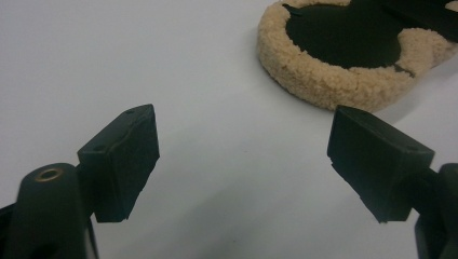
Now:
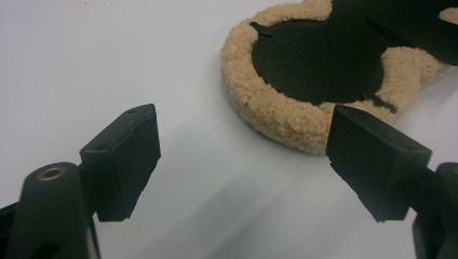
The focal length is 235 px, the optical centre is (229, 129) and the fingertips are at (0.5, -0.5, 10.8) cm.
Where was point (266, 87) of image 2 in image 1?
[302, 52]
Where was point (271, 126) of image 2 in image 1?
[308, 85]
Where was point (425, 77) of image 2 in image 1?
[435, 53]
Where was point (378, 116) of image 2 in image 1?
[399, 78]
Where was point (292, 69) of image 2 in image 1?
[322, 41]
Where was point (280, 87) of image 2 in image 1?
[314, 54]
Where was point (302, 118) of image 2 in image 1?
[336, 77]
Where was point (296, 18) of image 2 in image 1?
[322, 3]
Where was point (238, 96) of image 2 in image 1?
[277, 60]
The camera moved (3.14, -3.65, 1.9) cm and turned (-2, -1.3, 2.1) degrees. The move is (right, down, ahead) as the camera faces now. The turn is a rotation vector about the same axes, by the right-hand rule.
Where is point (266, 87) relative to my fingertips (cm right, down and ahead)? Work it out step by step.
Match in image 1: (302, 52)
Lens distortion: small
With the camera's turn undone = (302, 52) rotated by (2, 1.3, -2.1) degrees = (306, 39)
Disparity in y = 39 - 87 = -48 px
Pixels from centre = 39 - 129 = -90 px
Depth = (focal length * move down - pixels from centre * move ahead) / disparity = (235 * (-3.65) - (-90) * 1.9) / (-48) = (-857.75 - (-171)) / (-48) = -686.75 / (-48) = 14.3 cm
Right of the camera = (x - centre x) * depth / focal length = (266 - 229) * 14.3 / 235 = 2.3 cm
Down from the camera = (y - centre y) * depth / focal length = (87 - 129) * 14.3 / 235 = -2.6 cm
Offset = (right, down, depth) - fingertips = (2.3, -2.6, 14.3) - (0.5, -0.5, 10.8) = (1.8, -2.1, 3.5) cm
Would the fingertips close on that exact spot? no
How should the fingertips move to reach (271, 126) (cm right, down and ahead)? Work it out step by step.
Match in image 1: (308, 85)
Lens distortion: small
With the camera's turn undone = (308, 85) rotated by (2, 1.3, -2.1) degrees = (313, 73)
Disparity in y = 73 - 126 = -53 px
Pixels from centre = 73 - 129 = -56 px
Depth = (focal length * move down - pixels from centre * move ahead) / disparity = (235 * (-3.65) - (-56) * 1.9) / (-53) = (-857.75 - (-106.4)) / (-53) = -751.35 / (-53) = 14.2 cm
Right of the camera = (x - centre x) * depth / focal length = (271 - 229) * 14.2 / 235 = 2.5 cm
Down from the camera = (y - centre y) * depth / focal length = (126 - 129) * 14.2 / 235 = -0.2 cm
Offset = (right, down, depth) - fingertips = (2.5, -0.2, 14.2) - (0.5, -0.5, 10.8) = (2.0, 0.3, 3.4) cm
Would the fingertips close on that exact spot? no
